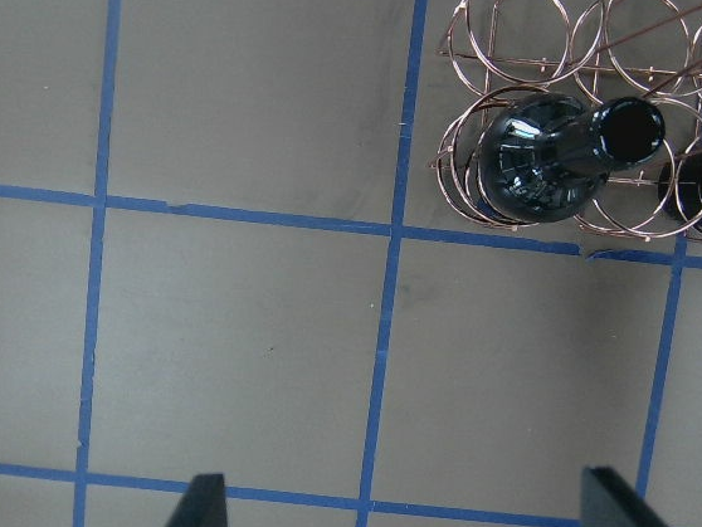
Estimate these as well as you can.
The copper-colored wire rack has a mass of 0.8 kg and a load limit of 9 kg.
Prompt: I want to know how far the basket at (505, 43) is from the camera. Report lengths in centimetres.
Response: About 46.7 cm.

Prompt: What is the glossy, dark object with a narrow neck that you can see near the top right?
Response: It is a dark bottle.

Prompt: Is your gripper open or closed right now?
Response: My gripper is open, with its two fingers far apart.

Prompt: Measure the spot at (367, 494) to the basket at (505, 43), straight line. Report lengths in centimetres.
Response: About 39.6 cm.

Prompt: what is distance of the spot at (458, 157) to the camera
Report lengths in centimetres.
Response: About 47.2 cm.

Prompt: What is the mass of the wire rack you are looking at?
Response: The wire rack has a mass of 0.8 kg.

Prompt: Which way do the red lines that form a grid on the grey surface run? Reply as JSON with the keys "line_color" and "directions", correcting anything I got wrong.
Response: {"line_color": "blue, not red", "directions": "some run roughly up and down the image, others roughly across it"}

